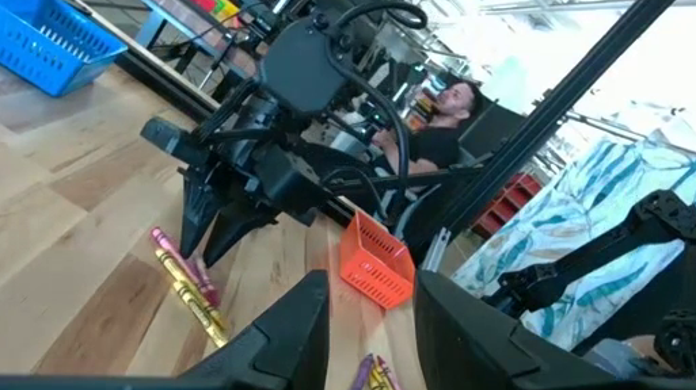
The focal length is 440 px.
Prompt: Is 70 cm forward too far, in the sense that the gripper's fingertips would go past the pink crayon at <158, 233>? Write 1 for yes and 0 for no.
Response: 1

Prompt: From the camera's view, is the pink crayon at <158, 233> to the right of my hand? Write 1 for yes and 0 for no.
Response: 0

